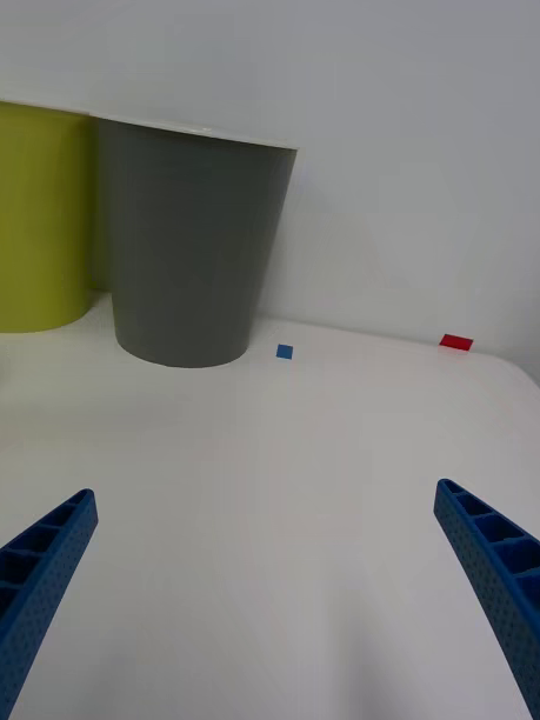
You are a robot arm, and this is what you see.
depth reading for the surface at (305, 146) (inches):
21.8
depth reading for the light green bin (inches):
18.6
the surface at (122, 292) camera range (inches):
19.0
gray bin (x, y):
(192, 240)
